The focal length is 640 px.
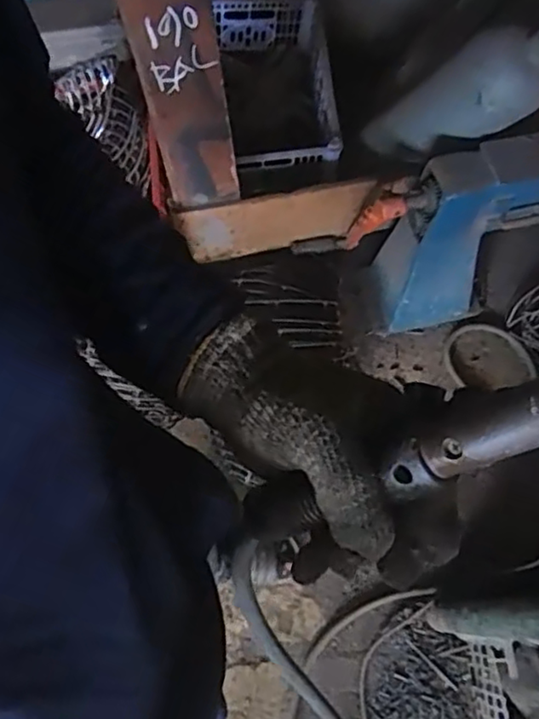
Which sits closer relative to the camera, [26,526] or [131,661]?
[26,526]

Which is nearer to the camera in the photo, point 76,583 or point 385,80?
point 76,583

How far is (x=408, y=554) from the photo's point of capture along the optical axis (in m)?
0.314

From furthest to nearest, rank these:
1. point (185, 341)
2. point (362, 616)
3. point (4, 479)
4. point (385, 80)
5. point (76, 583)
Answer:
point (385, 80) → point (362, 616) → point (185, 341) → point (76, 583) → point (4, 479)

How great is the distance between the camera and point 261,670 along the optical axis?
1164 millimetres

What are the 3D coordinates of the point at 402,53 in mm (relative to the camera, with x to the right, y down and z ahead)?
(319, -737, 1480)

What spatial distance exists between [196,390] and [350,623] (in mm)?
972

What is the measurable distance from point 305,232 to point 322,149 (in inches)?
6.97

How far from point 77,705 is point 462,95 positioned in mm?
986

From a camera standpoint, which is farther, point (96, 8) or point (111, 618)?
point (96, 8)

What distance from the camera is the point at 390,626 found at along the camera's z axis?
1182 mm

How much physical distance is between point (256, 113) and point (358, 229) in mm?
536

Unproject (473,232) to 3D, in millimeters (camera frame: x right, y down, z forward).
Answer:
(369, -232, 1138)

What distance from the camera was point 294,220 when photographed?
50.46 inches

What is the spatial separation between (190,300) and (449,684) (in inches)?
40.78

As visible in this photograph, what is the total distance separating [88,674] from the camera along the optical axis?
240 mm

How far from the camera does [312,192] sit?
1207 mm

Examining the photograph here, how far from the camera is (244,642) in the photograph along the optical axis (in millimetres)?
1192

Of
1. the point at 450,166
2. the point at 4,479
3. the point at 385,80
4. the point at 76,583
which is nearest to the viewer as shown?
the point at 4,479

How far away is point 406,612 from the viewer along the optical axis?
117.9cm

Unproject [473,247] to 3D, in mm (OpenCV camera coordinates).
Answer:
(387, -215, 1196)

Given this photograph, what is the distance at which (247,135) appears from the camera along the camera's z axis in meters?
1.597

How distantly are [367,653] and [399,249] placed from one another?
2.386 feet
